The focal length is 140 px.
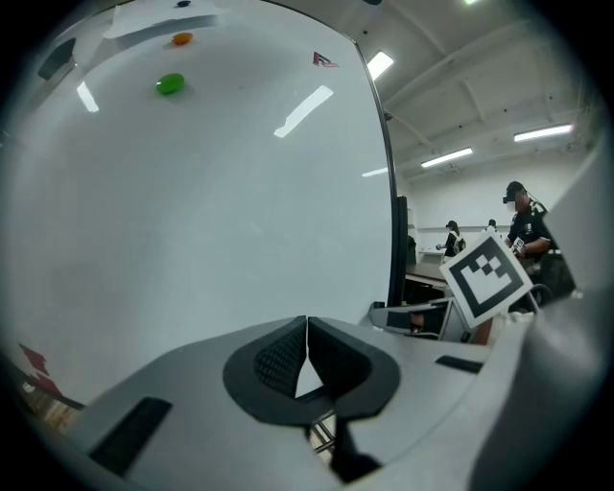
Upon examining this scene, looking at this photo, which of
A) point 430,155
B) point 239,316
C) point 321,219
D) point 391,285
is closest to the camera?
point 239,316

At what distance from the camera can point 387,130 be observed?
23.2cm

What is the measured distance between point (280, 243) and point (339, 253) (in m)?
0.08

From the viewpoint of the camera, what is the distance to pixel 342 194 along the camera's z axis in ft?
0.59

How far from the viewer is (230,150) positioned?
11.1 centimetres

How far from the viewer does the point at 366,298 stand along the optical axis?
0.711 feet

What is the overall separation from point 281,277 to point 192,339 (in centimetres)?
10.8

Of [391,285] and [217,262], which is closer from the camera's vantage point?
[217,262]

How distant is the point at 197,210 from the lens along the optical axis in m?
0.10

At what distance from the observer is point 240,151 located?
0.380ft

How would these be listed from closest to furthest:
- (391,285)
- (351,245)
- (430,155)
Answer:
(351,245) < (391,285) < (430,155)

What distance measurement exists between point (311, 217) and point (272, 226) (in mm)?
45

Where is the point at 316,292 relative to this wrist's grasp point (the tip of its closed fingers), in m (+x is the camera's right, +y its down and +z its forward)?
(0.003, 0.004, 0.056)

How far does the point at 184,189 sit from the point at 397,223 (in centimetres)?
31.0

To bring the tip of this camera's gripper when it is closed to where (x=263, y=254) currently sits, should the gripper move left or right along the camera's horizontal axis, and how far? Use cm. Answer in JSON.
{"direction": "left", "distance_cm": 4.9}

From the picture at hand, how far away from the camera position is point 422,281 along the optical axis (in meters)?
1.14

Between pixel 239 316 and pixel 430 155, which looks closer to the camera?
pixel 239 316

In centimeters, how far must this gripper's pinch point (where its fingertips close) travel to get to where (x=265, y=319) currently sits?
6.5

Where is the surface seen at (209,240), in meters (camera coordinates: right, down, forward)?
(-0.082, -0.004, 0.110)

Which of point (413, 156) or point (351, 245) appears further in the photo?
point (413, 156)

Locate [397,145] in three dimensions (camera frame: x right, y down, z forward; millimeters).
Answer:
(2413, -2657, 3023)

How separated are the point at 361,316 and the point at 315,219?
17.5 cm

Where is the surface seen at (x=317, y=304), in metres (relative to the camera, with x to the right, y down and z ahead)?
(0.013, 0.072, 0.168)

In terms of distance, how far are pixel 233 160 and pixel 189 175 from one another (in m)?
0.04

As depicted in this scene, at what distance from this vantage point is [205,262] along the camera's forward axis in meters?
0.11

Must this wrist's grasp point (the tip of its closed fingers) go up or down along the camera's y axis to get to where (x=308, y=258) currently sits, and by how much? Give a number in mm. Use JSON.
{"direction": "up", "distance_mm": 39}

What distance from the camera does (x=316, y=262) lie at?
164 millimetres
